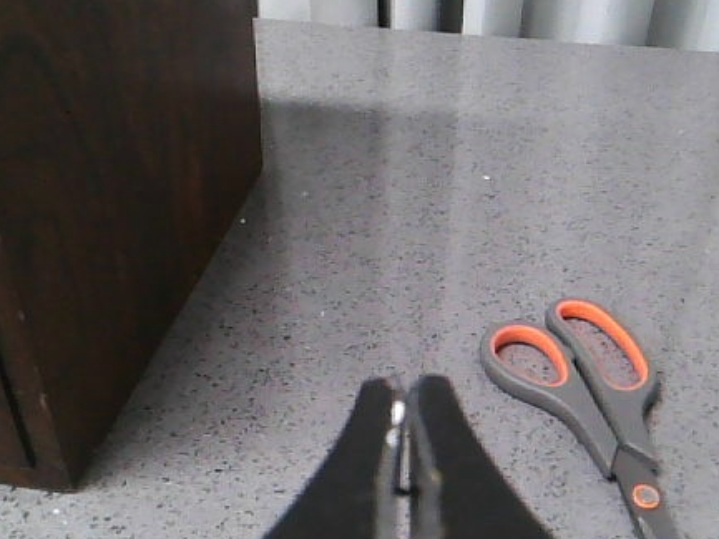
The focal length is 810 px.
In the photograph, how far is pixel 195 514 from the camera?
0.328 meters

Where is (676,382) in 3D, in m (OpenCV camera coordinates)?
(0.149, 0.053, 0.379)

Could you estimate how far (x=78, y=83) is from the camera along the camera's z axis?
286 mm

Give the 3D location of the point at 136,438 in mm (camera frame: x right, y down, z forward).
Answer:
(-93, 70, 355)

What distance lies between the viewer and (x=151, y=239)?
1.200 ft

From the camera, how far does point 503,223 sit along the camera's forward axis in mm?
479

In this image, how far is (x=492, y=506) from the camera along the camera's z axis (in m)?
0.081

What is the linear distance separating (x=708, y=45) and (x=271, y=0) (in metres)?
0.389

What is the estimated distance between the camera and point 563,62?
660 mm

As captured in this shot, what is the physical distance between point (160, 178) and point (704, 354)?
0.271 meters

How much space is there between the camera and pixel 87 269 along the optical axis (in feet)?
1.027

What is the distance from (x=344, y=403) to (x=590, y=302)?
0.443 ft

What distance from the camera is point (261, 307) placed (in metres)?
0.420

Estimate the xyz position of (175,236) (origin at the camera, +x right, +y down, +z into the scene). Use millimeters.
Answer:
(-87, -16, 392)

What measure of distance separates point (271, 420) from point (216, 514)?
49 mm

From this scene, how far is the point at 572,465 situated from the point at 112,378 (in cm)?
19.5

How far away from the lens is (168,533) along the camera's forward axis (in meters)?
0.321

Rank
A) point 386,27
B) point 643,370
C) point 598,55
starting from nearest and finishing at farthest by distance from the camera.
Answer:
point 643,370
point 598,55
point 386,27

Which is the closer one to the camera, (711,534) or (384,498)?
(384,498)

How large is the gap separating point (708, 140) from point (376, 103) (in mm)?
240

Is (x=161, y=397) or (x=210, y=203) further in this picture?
(x=210, y=203)

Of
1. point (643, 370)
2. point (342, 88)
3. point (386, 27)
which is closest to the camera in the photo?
point (643, 370)
